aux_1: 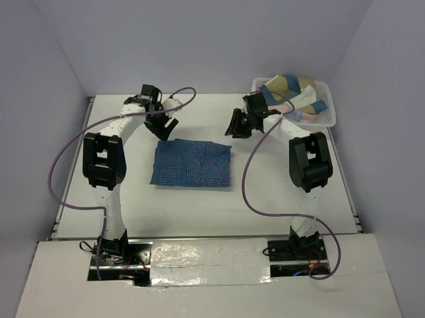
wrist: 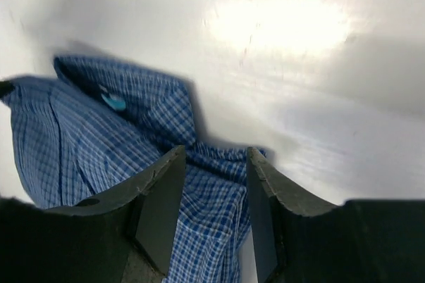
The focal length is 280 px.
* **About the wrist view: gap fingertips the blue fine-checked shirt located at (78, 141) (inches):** 6
